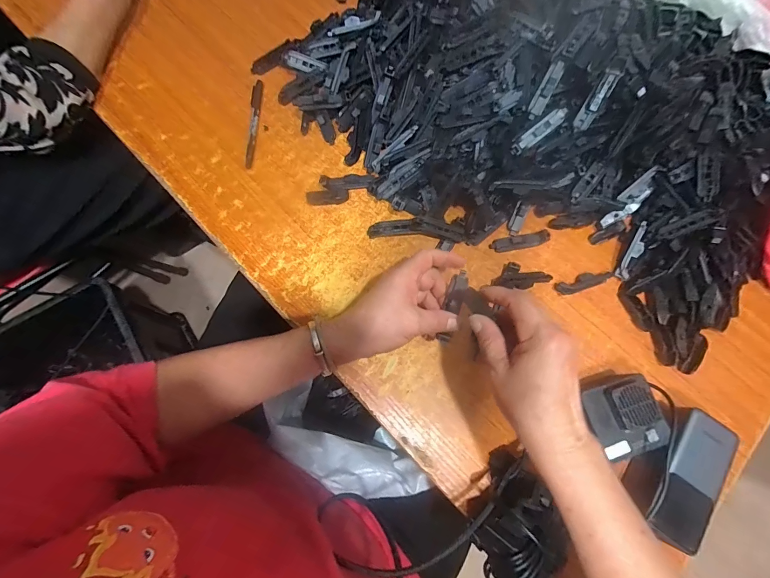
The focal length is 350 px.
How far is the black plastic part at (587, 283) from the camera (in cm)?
43.7
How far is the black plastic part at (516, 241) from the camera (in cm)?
44.4
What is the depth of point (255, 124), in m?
0.470
